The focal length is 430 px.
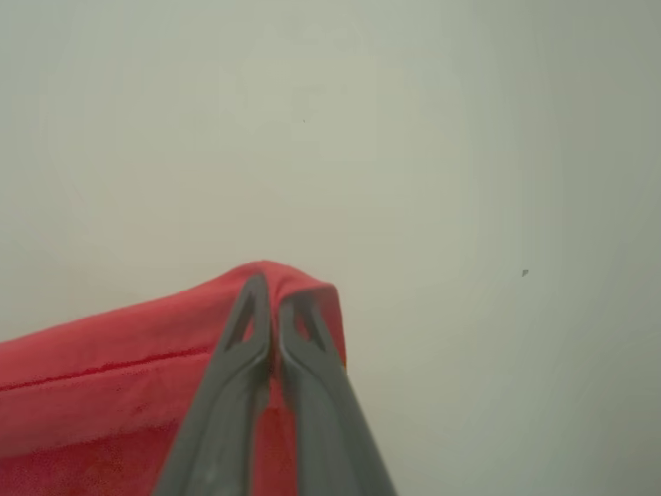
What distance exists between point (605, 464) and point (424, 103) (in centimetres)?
42.3

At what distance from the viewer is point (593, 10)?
1.394ft

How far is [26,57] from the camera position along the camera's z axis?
1.423 ft

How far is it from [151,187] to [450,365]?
364mm

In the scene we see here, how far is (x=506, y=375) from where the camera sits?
1.487 feet

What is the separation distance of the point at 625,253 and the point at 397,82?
276 millimetres

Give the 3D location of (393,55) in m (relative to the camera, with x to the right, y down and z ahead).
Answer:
(0.061, -0.187, 0.436)

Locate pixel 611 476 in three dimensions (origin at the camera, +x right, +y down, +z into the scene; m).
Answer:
(0.302, 0.244, 0.459)

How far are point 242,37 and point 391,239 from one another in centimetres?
25.3

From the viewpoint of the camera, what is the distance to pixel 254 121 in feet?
1.440

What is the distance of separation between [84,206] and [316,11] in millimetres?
315

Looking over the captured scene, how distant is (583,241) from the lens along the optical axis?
43.7 centimetres

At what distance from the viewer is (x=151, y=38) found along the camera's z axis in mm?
435

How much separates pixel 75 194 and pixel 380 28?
361mm

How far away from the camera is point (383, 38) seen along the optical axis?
43.6cm

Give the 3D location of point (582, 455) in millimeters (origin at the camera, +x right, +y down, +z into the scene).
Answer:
(270, 221, 460)

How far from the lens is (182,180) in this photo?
0.443 metres

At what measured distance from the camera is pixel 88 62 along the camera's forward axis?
43.6 cm
